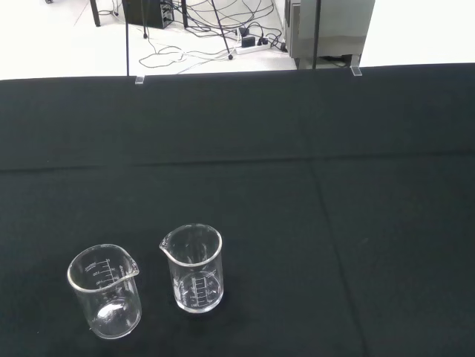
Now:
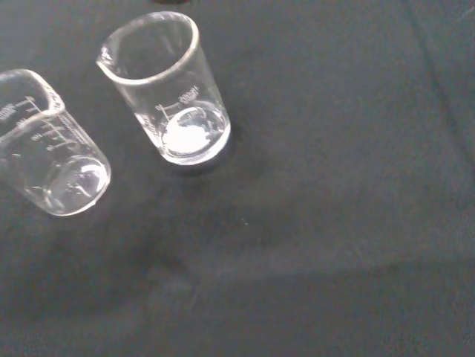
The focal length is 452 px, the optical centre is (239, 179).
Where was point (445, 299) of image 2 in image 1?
out of view
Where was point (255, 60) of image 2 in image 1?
[239, 248]
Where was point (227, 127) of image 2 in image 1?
[222, 292]
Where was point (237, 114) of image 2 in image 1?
[227, 283]
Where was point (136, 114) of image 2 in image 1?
[174, 278]
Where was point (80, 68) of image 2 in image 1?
[119, 233]
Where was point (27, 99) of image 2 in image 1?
[106, 260]
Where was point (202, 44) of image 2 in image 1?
[205, 231]
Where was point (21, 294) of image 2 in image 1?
out of view
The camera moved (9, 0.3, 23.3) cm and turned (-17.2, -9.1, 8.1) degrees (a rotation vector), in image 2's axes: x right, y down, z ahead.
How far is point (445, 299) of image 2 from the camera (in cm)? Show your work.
In image 1: out of view, so can't triangulate
Depth ≈ 26.6 cm
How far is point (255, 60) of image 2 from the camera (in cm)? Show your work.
In image 1: (239, 248)
Lens distortion: small
With the camera's turn undone = (239, 248) rotated by (17.2, 9.1, -8.1) degrees = (312, 106)
Disparity in x = 312 - 255 = 57 px
Pixels from centre = 312 - 239 = 73 px
Depth = (focal length × move right - pixels from centre × move ahead) / disparity = (452 × 9 - 73 × 23.3) / 57 = (4068 - 1700.9) / 57 = 2367.1 / 57 = 41.5 cm
